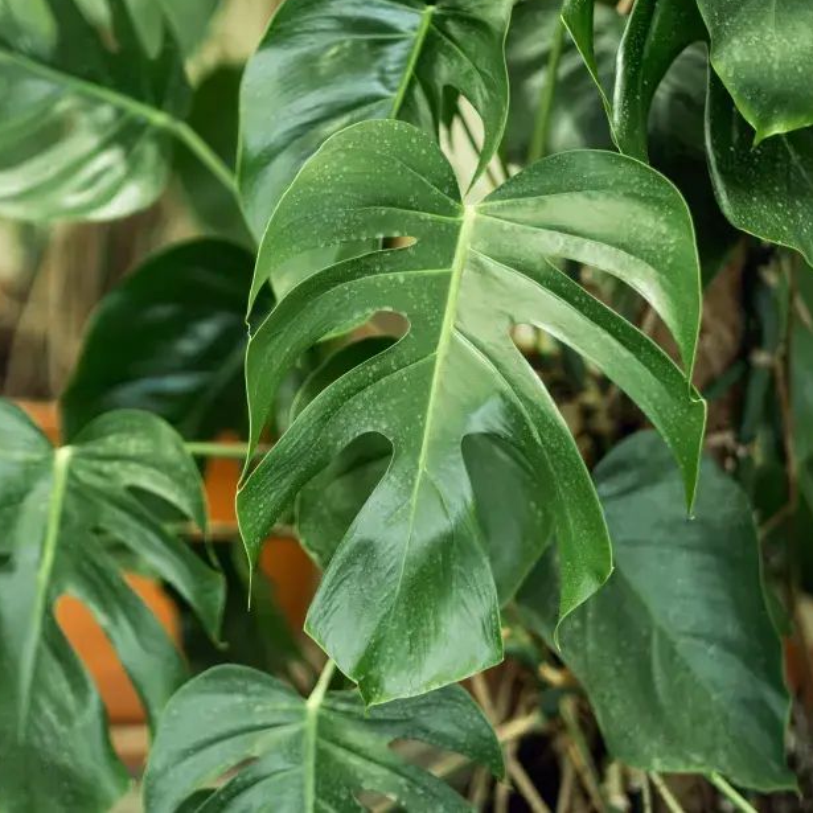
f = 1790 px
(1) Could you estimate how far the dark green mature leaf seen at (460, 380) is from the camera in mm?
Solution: 940 millimetres
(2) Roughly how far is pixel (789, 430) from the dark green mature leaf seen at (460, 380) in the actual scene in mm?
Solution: 382 millimetres
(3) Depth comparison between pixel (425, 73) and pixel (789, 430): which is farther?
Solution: Pixel (789, 430)
